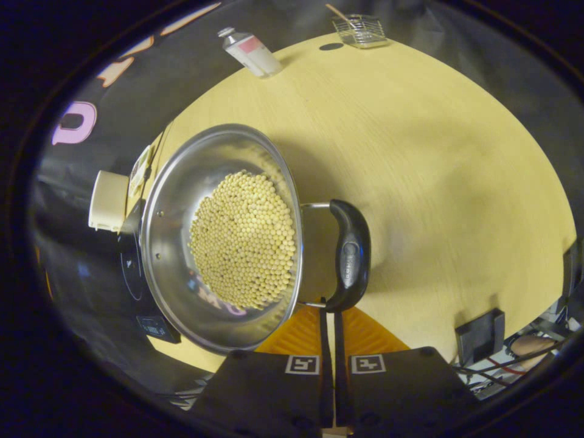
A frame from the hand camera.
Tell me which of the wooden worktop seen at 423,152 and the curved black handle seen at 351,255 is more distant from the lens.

The wooden worktop

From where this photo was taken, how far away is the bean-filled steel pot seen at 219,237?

26 centimetres

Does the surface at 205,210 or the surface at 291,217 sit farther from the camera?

The surface at 205,210

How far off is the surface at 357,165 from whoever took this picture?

19 centimetres

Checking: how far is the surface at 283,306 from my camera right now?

20 centimetres

